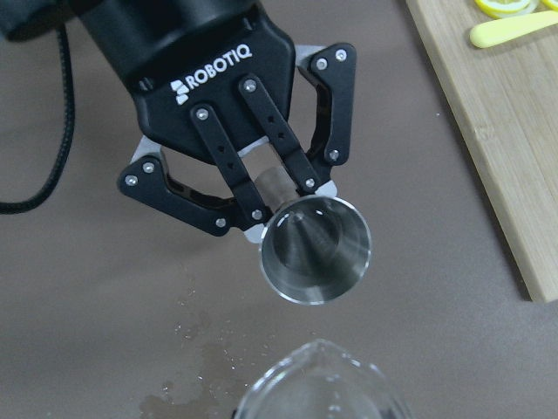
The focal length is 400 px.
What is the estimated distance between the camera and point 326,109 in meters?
0.185

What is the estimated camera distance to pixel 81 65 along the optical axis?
1.195ft

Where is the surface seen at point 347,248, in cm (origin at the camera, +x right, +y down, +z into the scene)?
(3.1, 1.9, 18.6)

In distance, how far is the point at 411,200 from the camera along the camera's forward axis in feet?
1.130

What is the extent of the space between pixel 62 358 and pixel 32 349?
1.00 inches

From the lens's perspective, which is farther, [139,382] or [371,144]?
[371,144]

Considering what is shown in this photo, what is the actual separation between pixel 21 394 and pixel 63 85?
0.260 meters

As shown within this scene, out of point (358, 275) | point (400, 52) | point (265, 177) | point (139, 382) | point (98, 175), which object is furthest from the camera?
point (400, 52)

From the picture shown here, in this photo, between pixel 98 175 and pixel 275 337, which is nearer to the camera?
pixel 275 337

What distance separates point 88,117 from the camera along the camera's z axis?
355mm

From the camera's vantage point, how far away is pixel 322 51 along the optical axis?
177 mm

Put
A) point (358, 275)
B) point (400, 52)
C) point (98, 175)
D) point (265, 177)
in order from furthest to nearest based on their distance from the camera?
point (400, 52)
point (98, 175)
point (265, 177)
point (358, 275)

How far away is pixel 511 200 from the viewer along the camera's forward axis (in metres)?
0.327

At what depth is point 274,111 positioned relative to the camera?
0.174 metres

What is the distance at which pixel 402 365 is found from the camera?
1.052 feet

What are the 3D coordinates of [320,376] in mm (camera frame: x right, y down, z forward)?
(32, 132, 316)

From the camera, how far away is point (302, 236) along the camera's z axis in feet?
0.627

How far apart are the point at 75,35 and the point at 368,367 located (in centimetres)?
38.8

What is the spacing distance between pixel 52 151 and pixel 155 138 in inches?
8.90

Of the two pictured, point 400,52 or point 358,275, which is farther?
point 400,52

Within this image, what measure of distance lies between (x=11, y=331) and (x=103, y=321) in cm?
7.4

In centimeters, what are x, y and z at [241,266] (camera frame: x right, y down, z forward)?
(-3.2, 4.8, 33.4)

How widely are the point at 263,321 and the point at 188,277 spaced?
0.234 ft
